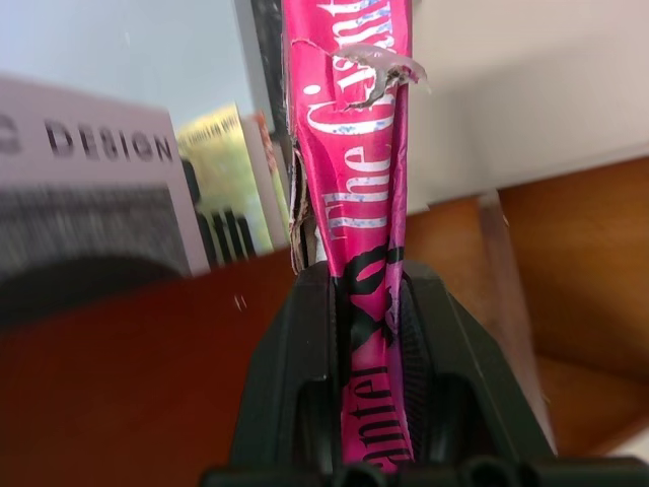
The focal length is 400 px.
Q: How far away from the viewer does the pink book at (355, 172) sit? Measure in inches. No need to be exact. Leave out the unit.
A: 3
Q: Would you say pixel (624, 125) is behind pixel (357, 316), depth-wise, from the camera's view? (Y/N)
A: Y
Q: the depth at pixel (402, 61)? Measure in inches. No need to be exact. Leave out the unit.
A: 3
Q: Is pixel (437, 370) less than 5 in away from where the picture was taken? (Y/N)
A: Y
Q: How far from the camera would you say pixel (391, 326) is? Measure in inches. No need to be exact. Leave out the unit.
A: 3
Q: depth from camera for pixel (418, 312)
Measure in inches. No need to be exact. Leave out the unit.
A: 3
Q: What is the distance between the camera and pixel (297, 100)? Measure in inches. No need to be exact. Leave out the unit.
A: 4
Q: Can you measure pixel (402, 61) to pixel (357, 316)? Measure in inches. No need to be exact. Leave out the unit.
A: 2
